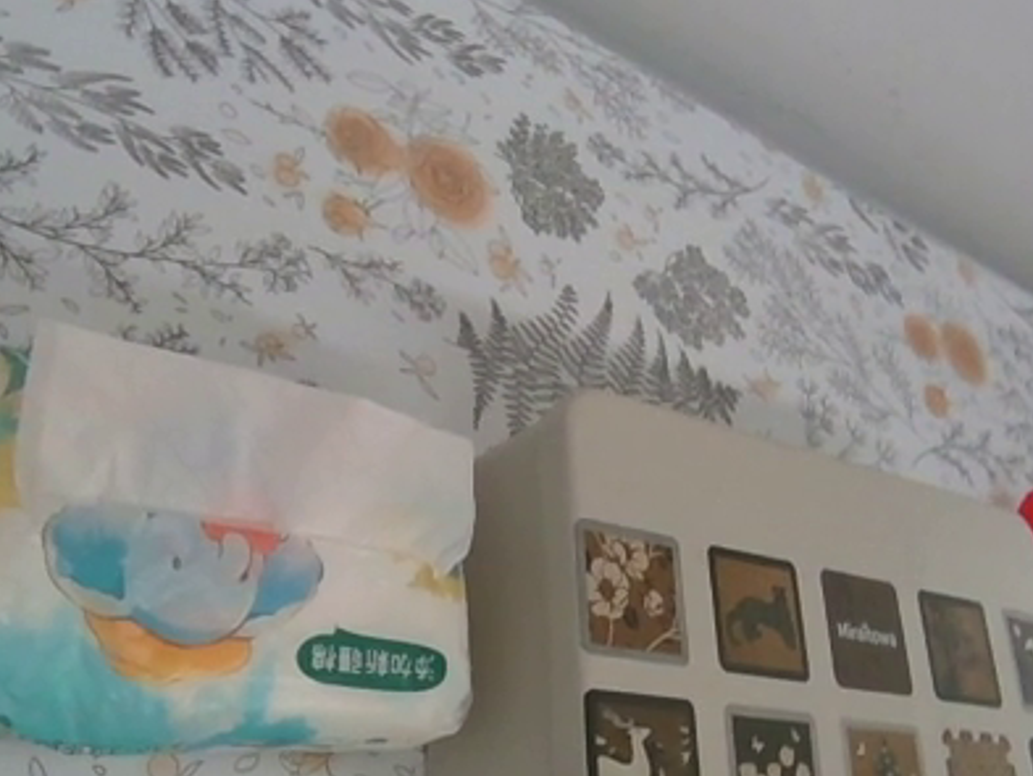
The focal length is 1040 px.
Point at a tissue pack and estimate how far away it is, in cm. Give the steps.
Pixel: (187, 553)
Edges: (183, 745), (225, 366)
Size in pixels = √((225 − 183)² + (745 − 366)²) = 381 px
Physical size ≈ 9.8 cm
Distance = focal length × physical size ÷ size in pixels = 1040 × 9.8 ÷ 381 = 26.8 cm
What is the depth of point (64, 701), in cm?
24.8
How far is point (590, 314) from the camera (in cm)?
45.1
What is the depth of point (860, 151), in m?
0.61
